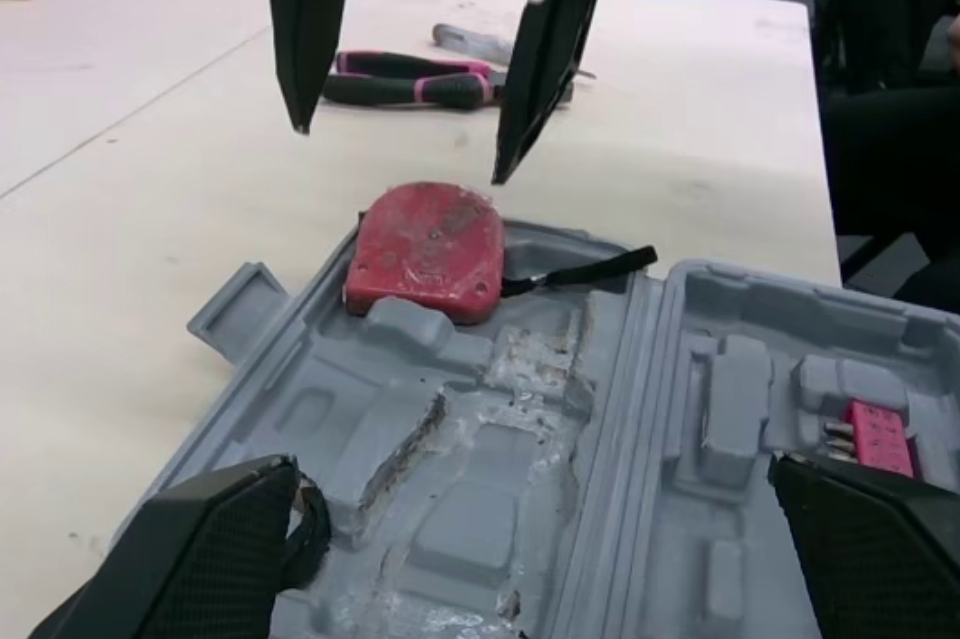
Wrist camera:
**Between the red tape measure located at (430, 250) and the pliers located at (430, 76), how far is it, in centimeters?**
23 cm

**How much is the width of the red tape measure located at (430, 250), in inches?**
2 in

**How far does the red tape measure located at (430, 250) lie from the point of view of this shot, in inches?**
11 in

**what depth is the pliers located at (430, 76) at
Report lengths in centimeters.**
45 cm

